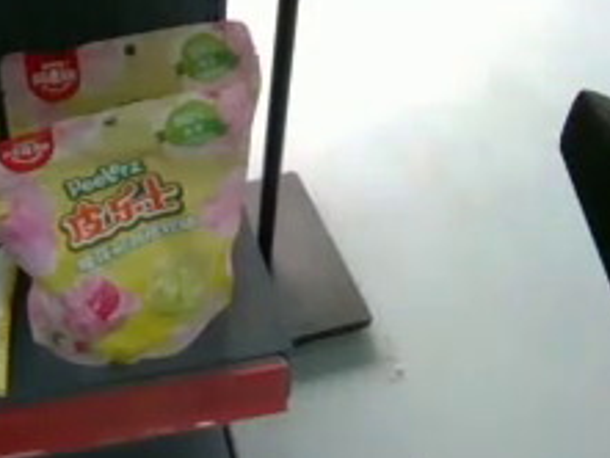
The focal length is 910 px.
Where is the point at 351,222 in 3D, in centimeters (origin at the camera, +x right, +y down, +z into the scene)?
(7.0, -1.3, 155.9)

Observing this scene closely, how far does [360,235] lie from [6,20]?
2.885 feet

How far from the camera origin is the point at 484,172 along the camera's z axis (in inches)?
66.45

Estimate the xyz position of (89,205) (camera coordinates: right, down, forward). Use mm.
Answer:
(-138, -15, 570)

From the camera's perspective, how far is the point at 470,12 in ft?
6.584

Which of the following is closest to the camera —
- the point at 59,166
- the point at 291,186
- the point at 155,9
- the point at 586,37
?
the point at 59,166

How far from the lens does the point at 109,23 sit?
78.8cm

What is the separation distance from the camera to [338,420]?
1.307 metres

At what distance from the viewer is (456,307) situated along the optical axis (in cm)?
146.8

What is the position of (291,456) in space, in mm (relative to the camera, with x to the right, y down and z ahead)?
(-25, 301, 1257)

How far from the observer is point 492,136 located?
1757 mm

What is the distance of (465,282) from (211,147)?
0.979m

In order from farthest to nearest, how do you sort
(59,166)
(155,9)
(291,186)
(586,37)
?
(586,37)
(291,186)
(155,9)
(59,166)

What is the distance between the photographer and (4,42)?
76.6 cm

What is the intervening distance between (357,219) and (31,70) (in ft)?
3.392

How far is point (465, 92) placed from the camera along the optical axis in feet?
6.019

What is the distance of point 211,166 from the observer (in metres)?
0.588

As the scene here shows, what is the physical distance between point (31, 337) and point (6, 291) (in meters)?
0.042

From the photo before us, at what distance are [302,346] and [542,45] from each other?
3.078 feet

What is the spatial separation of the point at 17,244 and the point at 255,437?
0.755 metres

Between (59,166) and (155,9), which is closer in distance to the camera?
(59,166)

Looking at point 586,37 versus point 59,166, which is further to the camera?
point 586,37
